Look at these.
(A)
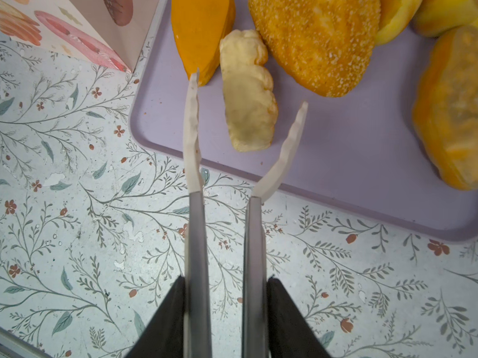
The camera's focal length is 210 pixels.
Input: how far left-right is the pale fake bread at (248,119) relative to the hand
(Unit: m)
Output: 0.020m to the right
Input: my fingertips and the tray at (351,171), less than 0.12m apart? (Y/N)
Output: N
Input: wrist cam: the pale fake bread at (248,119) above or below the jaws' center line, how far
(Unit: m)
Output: 0.043m up
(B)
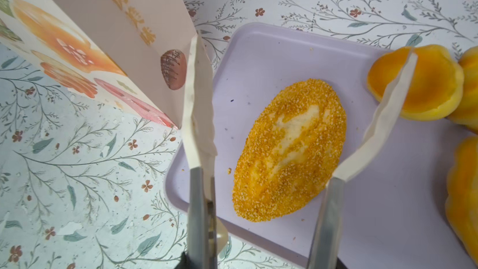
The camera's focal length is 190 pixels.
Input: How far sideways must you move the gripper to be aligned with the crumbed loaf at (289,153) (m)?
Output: 0.027m to the right
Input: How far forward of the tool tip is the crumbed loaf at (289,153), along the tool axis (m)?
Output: around 0.097m
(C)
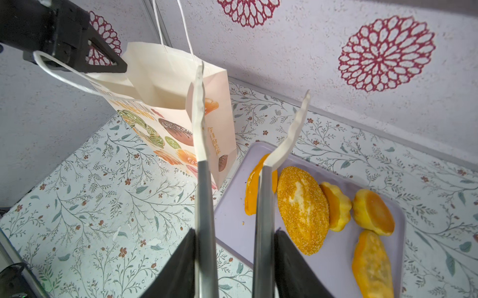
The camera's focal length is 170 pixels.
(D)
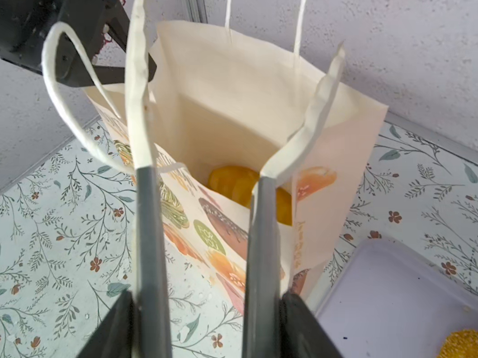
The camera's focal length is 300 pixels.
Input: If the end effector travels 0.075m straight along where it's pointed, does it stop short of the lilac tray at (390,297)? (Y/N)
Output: Y
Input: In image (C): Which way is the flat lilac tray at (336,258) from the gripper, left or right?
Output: right
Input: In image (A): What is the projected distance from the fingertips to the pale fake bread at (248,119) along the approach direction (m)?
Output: around 0.121m
